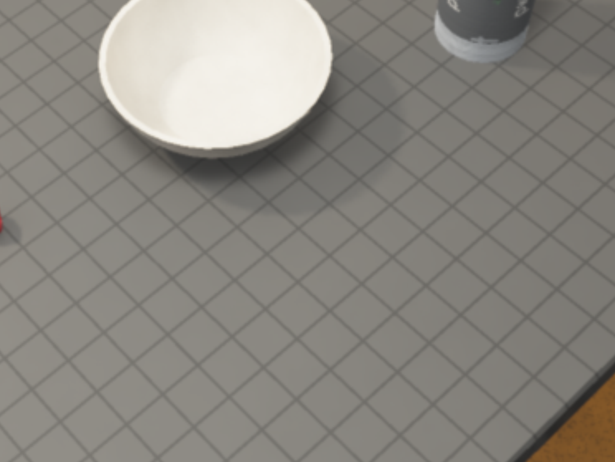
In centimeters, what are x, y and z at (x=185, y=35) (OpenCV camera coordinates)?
(-6.5, -10.6, 64.0)

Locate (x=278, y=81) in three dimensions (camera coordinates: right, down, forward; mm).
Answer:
(-15, -79, 632)

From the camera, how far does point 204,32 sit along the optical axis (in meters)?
0.642

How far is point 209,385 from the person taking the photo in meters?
0.546

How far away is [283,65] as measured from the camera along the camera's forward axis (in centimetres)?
63.3

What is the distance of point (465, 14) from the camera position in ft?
2.048

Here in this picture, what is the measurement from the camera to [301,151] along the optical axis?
617 millimetres

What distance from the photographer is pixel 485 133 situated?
0.626 m

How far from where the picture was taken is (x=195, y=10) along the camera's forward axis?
63.8 centimetres

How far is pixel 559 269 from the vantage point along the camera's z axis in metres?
0.584

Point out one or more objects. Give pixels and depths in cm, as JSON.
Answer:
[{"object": "bowl", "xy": [215, 62], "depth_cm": 64.2}]
